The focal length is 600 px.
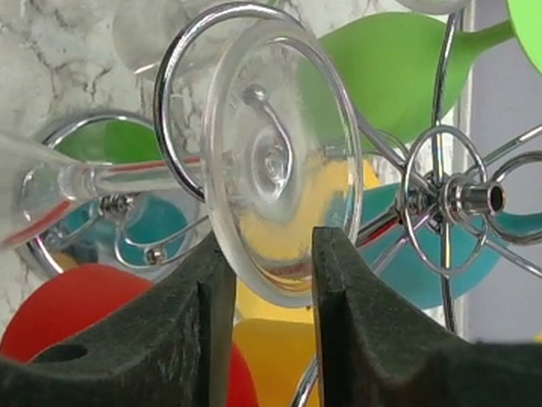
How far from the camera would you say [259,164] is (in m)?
0.153

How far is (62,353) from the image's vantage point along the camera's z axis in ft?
0.252

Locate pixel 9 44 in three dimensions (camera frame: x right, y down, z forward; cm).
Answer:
(-18.8, -11.5, 43.1)

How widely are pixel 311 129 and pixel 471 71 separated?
0.686 meters

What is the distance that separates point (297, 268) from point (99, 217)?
0.324 meters

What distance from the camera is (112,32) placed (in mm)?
473

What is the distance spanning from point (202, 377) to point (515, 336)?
2.312 ft

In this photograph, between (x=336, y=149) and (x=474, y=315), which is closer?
(x=336, y=149)

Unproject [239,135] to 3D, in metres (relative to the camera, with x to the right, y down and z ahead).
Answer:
(-0.008, -0.017, 0.148)

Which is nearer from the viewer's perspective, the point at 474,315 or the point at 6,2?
the point at 6,2

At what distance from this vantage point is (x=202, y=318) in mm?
98

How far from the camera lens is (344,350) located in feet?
0.248

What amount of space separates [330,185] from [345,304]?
0.078 meters

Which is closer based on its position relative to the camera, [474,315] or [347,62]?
[347,62]

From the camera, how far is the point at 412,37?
299 millimetres

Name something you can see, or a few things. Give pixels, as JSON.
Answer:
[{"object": "chrome wine glass rack", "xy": [467, 197]}]

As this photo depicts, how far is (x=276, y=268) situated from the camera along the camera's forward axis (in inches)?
5.94

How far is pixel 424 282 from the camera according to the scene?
13.01 inches
